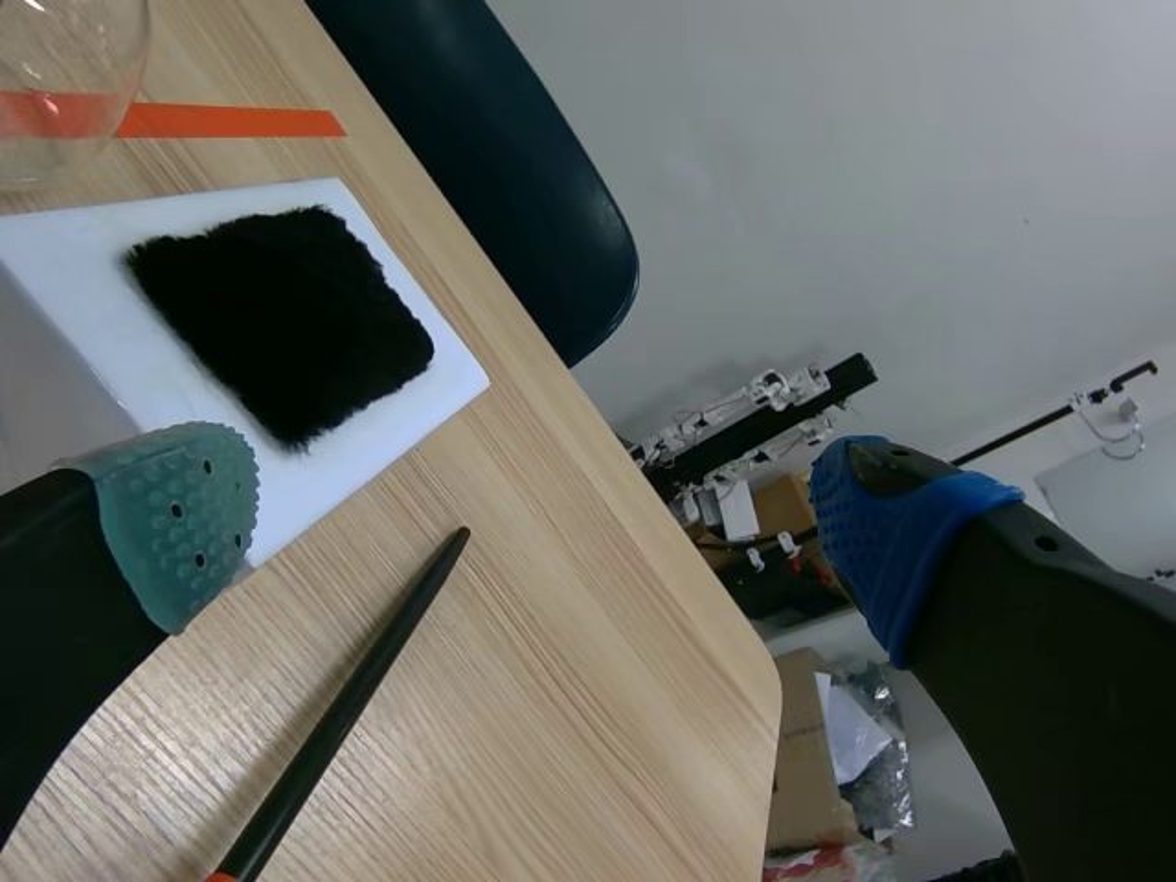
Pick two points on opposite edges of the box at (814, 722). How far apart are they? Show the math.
Physical size ≈ 53.6 cm
Edge pixels: (814, 651), (814, 846)
Apparent size = 846 - 651 = 195 px
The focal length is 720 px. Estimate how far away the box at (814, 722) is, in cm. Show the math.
Depth = focal length * physical size / apparent size = 720 * 53.6 / 195 = 197.9 cm
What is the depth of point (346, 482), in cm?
22.7
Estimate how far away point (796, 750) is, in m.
1.957
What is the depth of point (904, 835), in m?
2.084
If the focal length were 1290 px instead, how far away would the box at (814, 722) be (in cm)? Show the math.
Depth = focal length * physical size / apparent size = 1290 * 53.6 / 195 = 354.6 cm
